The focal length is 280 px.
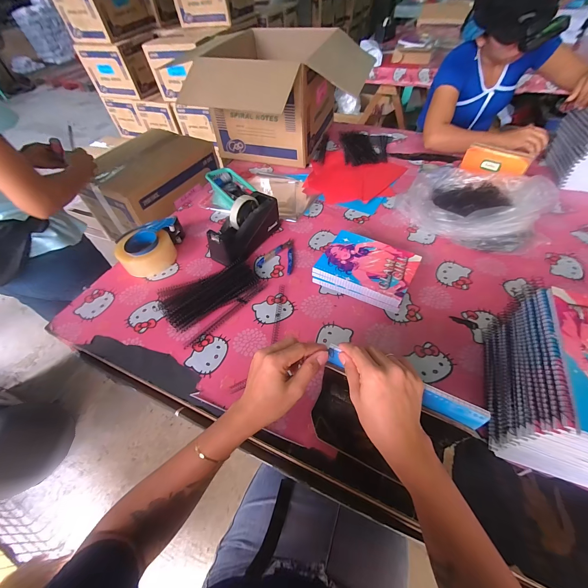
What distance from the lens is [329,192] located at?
873mm

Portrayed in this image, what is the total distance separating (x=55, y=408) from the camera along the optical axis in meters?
1.274

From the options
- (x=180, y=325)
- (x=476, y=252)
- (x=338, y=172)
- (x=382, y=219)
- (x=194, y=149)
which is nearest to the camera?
(x=180, y=325)

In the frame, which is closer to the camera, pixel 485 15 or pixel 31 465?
pixel 485 15

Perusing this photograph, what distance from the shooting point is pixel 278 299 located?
62.2 cm

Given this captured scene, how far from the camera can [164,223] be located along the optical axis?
73.3 cm

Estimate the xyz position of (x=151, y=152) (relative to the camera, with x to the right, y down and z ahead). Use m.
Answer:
(-0.572, -0.568, 1.110)

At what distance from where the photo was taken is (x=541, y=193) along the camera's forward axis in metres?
0.617

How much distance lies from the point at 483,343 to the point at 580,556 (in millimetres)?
299

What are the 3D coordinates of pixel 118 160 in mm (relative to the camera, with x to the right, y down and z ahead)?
(-648, -494, 1025)

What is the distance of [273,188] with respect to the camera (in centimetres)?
91.2

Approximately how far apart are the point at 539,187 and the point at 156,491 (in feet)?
2.996

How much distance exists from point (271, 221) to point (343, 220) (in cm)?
21.0

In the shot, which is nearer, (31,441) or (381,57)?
(31,441)

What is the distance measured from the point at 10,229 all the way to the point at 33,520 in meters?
1.284

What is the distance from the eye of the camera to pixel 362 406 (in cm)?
31.5

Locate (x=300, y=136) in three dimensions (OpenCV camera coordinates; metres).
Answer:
(0.022, -0.513, 0.899)

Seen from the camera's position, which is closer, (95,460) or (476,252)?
(476,252)

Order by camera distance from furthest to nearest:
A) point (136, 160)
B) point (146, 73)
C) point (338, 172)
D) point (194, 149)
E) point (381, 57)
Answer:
1. point (146, 73)
2. point (381, 57)
3. point (194, 149)
4. point (136, 160)
5. point (338, 172)

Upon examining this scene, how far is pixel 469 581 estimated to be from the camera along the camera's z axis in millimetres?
269

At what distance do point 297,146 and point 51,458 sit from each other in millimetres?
1706

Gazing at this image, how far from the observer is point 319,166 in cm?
98.8

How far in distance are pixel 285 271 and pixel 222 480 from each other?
40.91 inches
